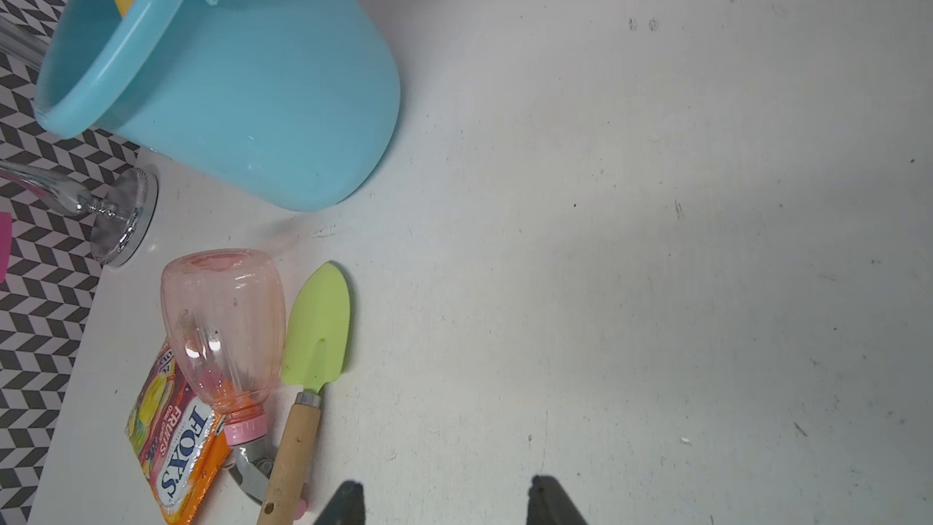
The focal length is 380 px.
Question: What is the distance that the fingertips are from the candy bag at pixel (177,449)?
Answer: Close to 329 millimetres.

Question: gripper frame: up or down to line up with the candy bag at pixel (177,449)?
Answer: You'd move down.

